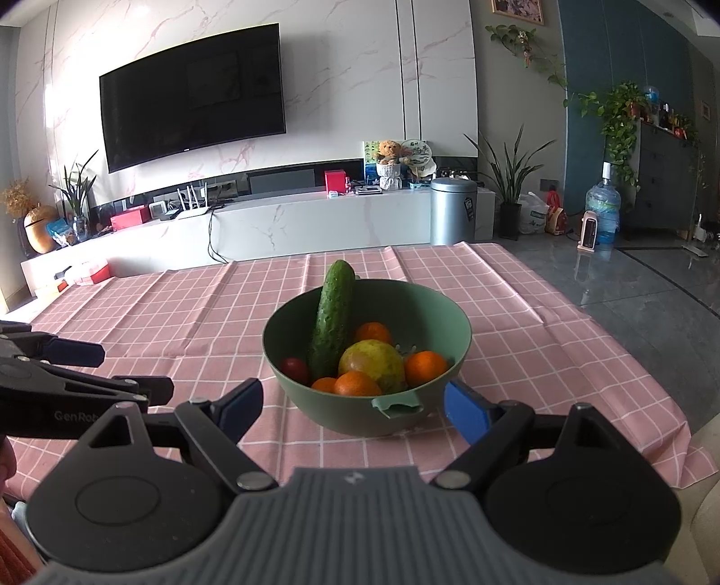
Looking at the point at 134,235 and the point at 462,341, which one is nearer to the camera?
the point at 462,341

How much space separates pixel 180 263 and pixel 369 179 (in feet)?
4.054

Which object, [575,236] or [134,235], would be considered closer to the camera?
[134,235]

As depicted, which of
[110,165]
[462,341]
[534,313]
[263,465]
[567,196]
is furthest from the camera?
[567,196]

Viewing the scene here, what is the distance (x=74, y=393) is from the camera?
0.308 ft

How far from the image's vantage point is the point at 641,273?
57.02 inches

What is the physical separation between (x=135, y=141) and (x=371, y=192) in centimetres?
149.0

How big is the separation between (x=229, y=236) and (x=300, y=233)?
1.328ft

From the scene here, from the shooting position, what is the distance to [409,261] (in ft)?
2.124

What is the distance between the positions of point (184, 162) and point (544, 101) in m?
2.418

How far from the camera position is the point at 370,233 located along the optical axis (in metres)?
1.860

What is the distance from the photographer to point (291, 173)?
6.298 feet

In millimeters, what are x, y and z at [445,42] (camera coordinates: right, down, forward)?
(544, -1582, 1544)

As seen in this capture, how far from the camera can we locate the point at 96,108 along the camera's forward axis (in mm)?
1430

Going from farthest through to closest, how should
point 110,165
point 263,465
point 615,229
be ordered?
1. point 615,229
2. point 110,165
3. point 263,465

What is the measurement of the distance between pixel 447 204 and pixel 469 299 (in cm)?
122.1

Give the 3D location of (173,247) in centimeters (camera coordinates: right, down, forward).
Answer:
(-106.7, -32.7, 175.9)

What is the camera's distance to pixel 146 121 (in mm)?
1509

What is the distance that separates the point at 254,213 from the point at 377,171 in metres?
0.754

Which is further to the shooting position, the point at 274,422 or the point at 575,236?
the point at 575,236

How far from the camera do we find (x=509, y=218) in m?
1.900

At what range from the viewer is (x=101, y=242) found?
5.492 feet

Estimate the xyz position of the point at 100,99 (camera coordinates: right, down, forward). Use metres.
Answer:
(-1.601, -1.275, 1.355)
